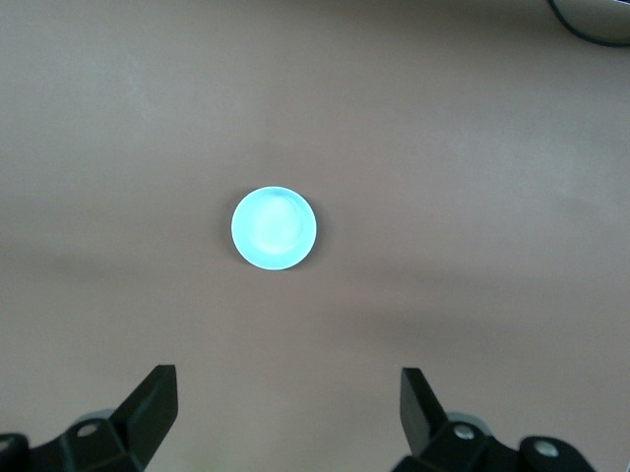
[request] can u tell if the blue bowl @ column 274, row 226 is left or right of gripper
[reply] left
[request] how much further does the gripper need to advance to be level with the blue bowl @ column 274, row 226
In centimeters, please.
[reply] about 41.3 centimeters
